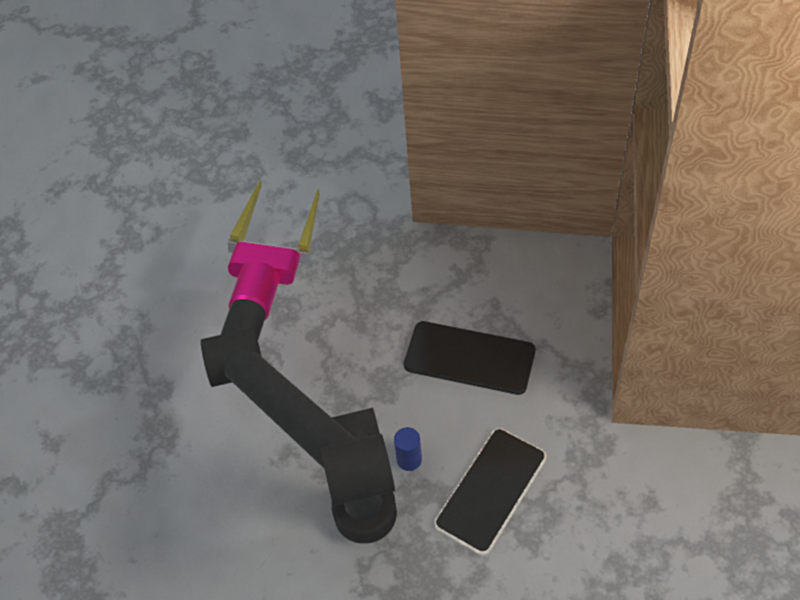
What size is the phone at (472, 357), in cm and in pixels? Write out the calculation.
True size ≈ 15.6 cm
Endpoints: (409, 345), (530, 369)
Size in pixels = sqrt((530 - 409)^2 + (369 - 345)^2) = 123 px
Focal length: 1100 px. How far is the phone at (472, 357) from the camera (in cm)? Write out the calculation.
Distance from the camera = focal length * true size / size in pixels = 1100 * 15.6 / 123 = 139.5 cm
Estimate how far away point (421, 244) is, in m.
1.489
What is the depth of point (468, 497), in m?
1.268
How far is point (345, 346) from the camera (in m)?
1.404
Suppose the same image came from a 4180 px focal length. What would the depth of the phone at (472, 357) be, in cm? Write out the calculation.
Distance from the camera = focal length * true size / size in pixels = 4180 * 15.6 / 123 = 530.1 cm
